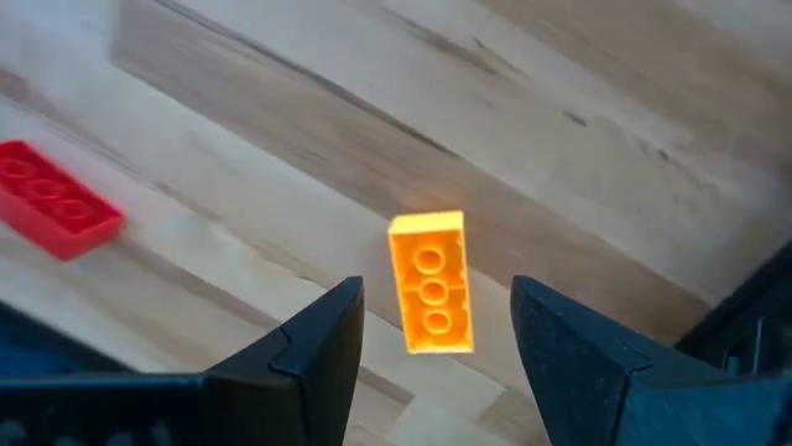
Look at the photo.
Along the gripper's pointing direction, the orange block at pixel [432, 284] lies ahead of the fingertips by 0.059 m.
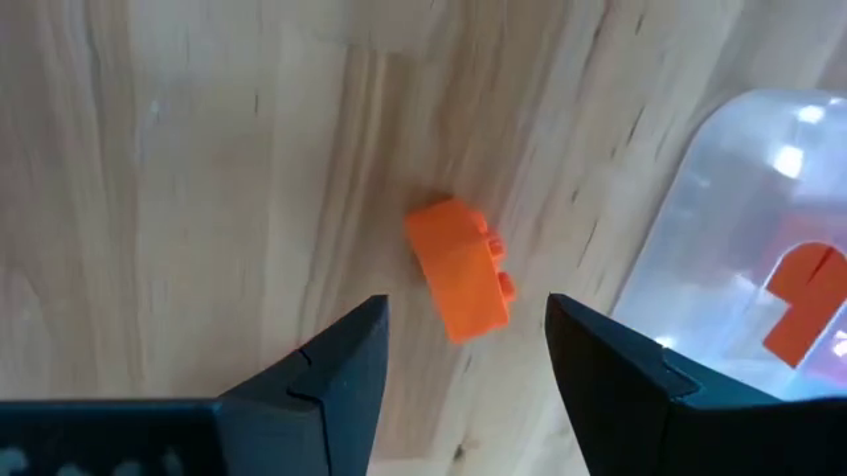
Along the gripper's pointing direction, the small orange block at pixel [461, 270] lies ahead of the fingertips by 0.016 m.
